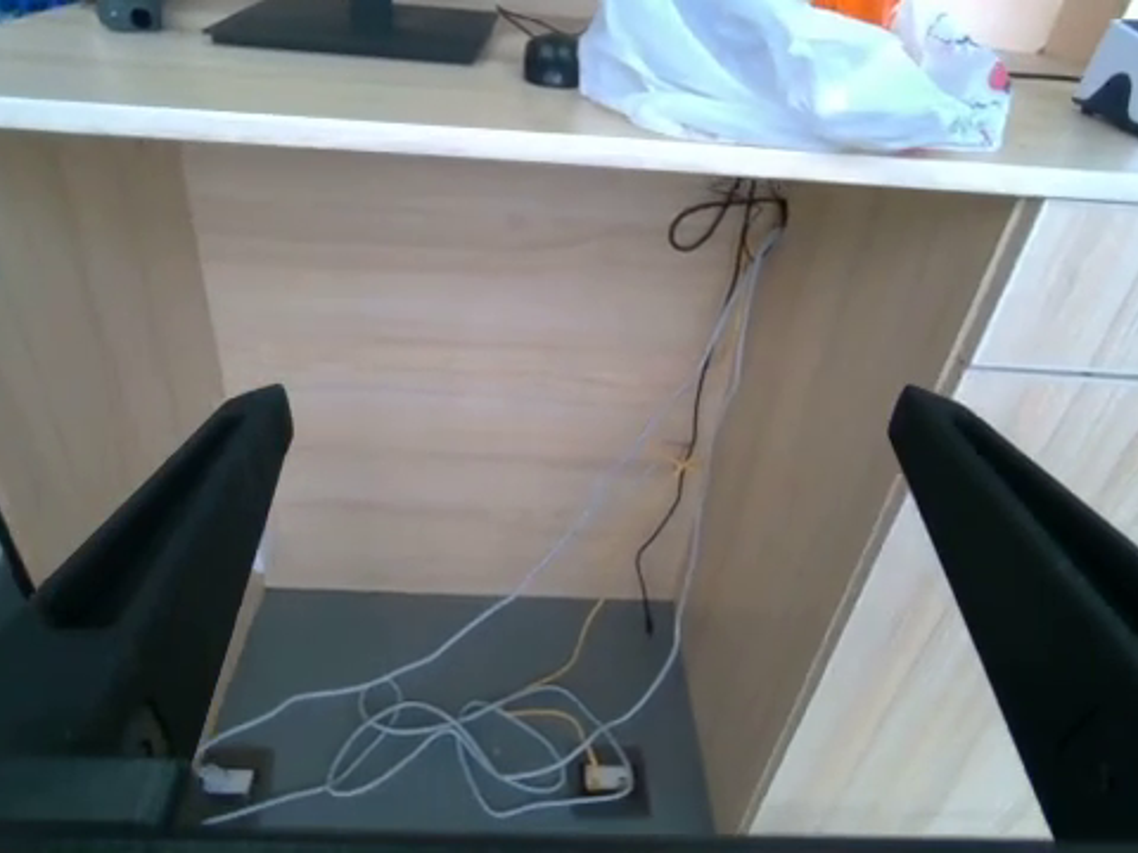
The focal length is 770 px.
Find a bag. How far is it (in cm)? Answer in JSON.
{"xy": [778, 69], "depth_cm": 40.4}
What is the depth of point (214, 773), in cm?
108.3
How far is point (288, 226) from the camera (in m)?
0.937
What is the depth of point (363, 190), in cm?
91.2
